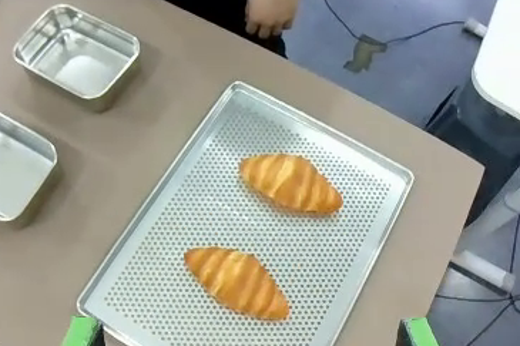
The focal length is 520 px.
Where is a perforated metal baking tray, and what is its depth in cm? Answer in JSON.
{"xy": [359, 185], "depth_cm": 72.2}
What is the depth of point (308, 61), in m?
1.91
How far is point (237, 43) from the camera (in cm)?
81.1
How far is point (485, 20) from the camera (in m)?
2.07
